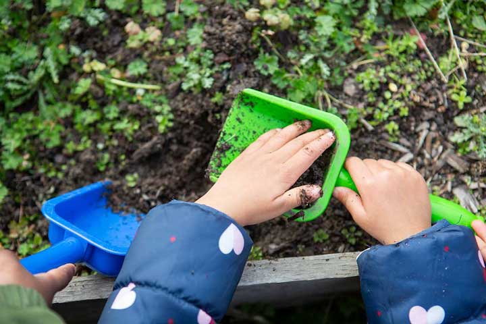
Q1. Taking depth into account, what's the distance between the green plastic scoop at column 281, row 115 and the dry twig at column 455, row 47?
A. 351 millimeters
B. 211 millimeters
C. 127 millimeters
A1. B.

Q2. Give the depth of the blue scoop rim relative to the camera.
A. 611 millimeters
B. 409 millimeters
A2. A.

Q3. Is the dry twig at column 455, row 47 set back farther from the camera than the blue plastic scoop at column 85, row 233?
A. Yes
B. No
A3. A.

